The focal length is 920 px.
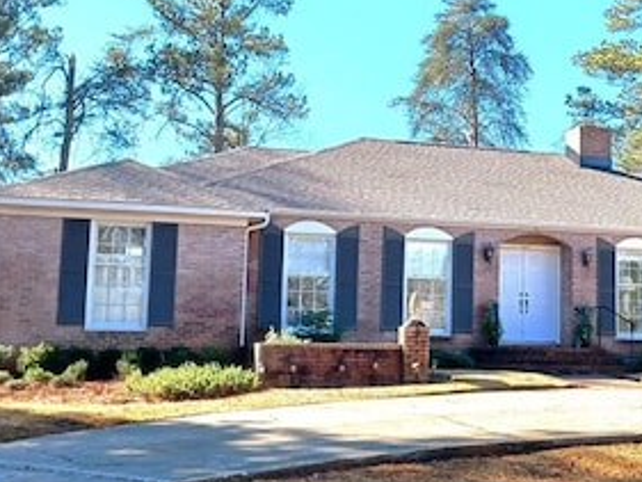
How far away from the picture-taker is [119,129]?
102ft

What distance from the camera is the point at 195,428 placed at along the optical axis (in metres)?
9.58

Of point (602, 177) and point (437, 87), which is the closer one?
point (602, 177)

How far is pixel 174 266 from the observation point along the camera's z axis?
1589cm

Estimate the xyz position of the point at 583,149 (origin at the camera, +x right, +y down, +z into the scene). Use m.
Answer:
(6.35, -2.22, 21.66)

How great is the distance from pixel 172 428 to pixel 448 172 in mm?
11436

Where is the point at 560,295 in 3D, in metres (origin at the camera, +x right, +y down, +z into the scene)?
(4.65, 1.08, 17.49)

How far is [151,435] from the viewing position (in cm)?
921

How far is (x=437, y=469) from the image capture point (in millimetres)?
7385

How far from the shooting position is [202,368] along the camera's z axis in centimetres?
1314

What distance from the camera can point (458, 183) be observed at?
1906 centimetres

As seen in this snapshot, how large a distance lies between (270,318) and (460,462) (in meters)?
8.83

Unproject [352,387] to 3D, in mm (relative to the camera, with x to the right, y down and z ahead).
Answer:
(469, 2057, 13110)

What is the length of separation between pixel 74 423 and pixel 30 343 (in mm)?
5818

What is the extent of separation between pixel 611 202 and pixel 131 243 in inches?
381

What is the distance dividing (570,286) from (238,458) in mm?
10974

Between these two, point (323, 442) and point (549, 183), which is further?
point (549, 183)

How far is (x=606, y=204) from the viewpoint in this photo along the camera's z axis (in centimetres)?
1866

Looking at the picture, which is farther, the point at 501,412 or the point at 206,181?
the point at 206,181

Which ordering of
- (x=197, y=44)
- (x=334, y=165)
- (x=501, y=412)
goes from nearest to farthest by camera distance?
(x=501, y=412) → (x=334, y=165) → (x=197, y=44)

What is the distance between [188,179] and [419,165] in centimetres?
509

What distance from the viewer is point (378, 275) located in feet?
54.9

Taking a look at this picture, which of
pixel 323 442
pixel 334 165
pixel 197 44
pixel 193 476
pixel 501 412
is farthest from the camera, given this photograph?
pixel 197 44
